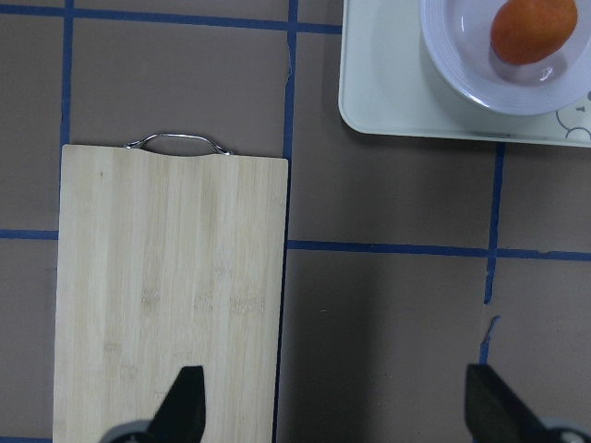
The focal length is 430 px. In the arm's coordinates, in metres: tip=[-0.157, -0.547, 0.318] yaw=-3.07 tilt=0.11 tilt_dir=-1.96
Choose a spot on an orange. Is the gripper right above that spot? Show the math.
Orange: at (535, 28)
Spot straight below the gripper: (297, 270)
Offset right in the image ≈ 0.223 m
Offset up in the image ≈ 0.234 m
Image right, in the arm's axes = (cos(yaw), sin(yaw)) = (cos(-3.07), sin(-3.07)) = (-0.997, -0.072)
Image up, in the arm's axes = (-sin(yaw), cos(yaw)) = (0.072, -0.997)
Move = offset right × image right + offset up × image up = 0.223 × (-0.997, -0.072) + 0.234 × (0.072, -0.997) = (-0.205, -0.249) m
Goal = tip + move = (-0.157, -0.547) + (-0.205, -0.249) = (-0.362, -0.796) m
Distance to move = √((-0.205)² + (-0.249)²) = 0.323 m
Lined up (within 0.02 m)? 0.323 ≥ 0.02, so no
